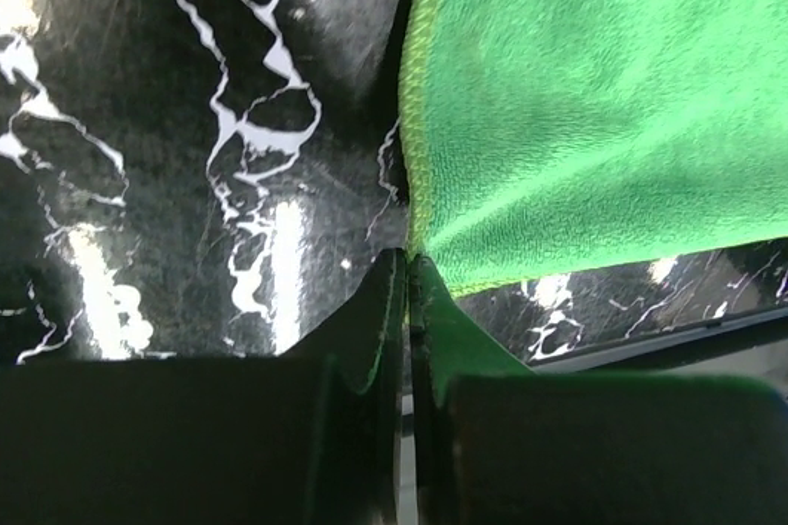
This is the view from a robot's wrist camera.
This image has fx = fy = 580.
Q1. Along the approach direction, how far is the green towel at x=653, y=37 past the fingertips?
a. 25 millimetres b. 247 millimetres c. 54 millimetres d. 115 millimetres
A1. c. 54 millimetres

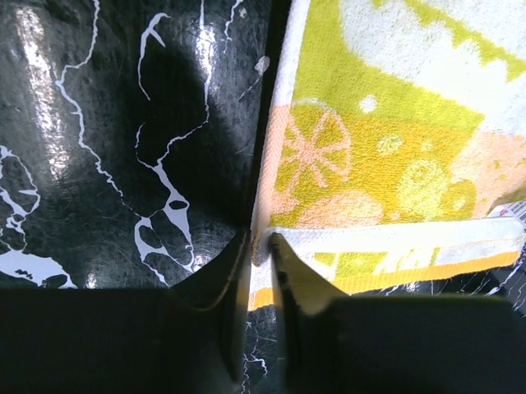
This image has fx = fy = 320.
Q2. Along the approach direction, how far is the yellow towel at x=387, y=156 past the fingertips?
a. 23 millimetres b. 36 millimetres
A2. b. 36 millimetres

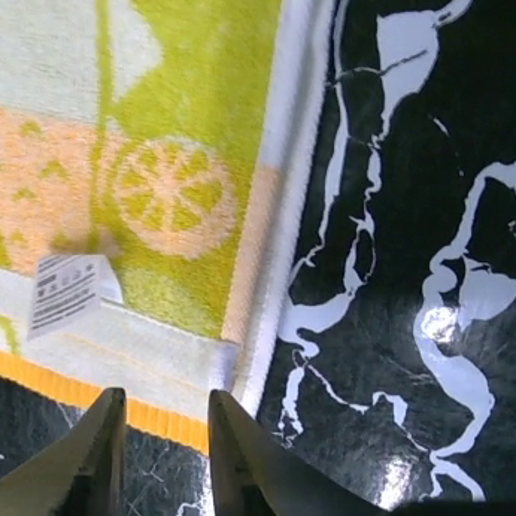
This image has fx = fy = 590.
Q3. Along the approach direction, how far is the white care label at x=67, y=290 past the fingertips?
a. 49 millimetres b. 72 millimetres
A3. a. 49 millimetres

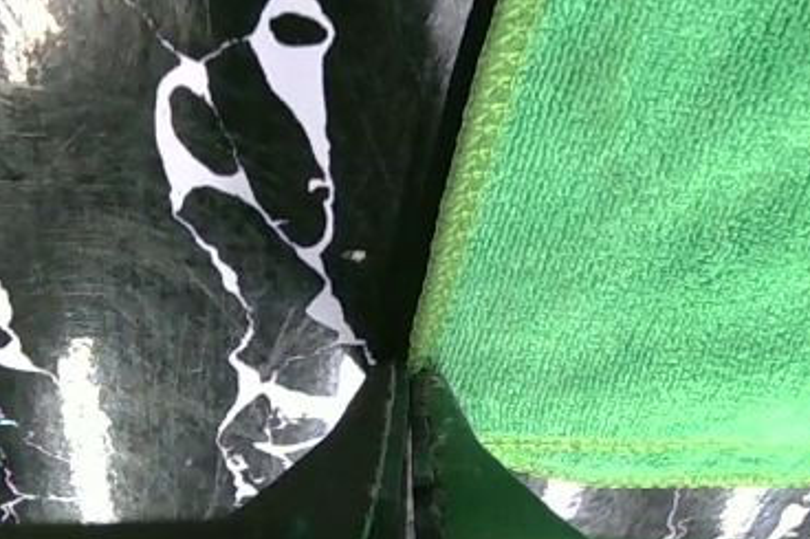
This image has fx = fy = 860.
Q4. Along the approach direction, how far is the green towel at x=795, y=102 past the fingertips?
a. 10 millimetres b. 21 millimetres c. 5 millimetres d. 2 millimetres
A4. b. 21 millimetres

